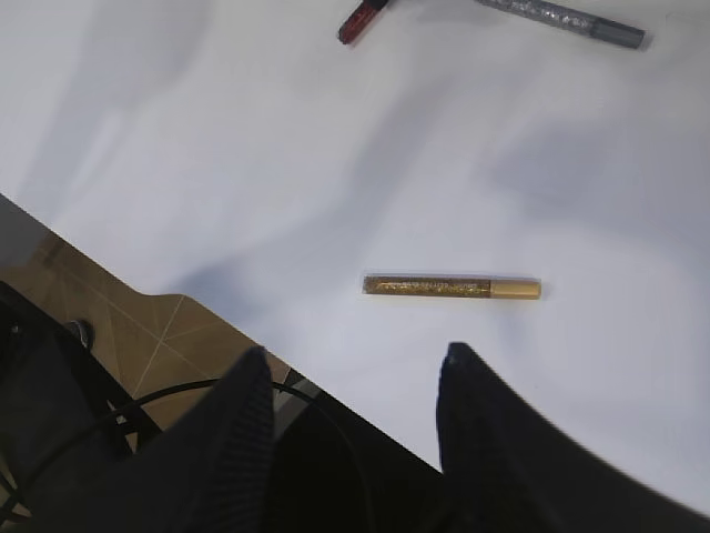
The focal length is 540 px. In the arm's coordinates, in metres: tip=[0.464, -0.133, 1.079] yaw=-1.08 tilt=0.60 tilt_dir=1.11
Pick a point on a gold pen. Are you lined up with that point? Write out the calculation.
Gold pen: at (452, 288)
Where the gripper would land if it went straight down: (491, 298)
Gap right in the image ≈ -0.028 m
Gap up in the image ≈ 0.008 m
Image right, in the arm's axes = (cos(yaw), sin(yaw)) = (cos(-1.08), sin(-1.08)) = (0.471, -0.882)
Image up, in the arm's axes = (-sin(yaw), cos(yaw)) = (0.882, 0.471)
Move = gap right · image right + gap up · image up = -0.028 · (0.471, -0.882) + 0.008 · (0.882, 0.471) = (-0.006, 0.028) m
New position = tip + move = (0.464, -0.133) + (-0.006, 0.028) = (0.458, -0.105) m
Distance to move = √((-0.006)² + 0.028²) = 0.029 m
Lined up (within 0.02 m)? 0.029 ≥ 0.02, so no
